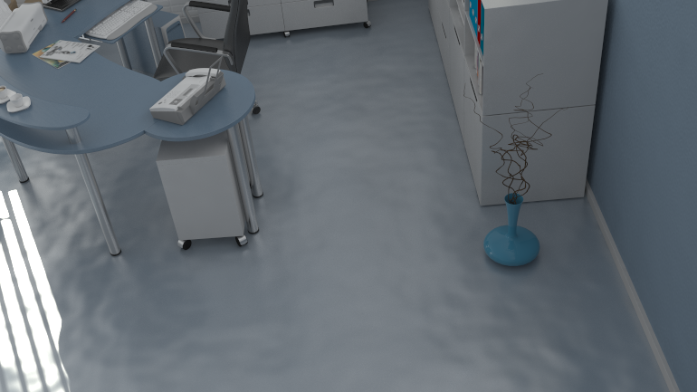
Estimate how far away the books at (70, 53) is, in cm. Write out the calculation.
Edge pixels: (42, 56), (99, 47)
Real size ≈ 33.8 cm
Apparent size = sqrt((99 - 42)^2 + (56 - 47)^2) = 58 px
Focal length ≈ 800 px
Depth = focal length * real size / apparent size = 800 * 33.8 / 58 = 466.2 cm
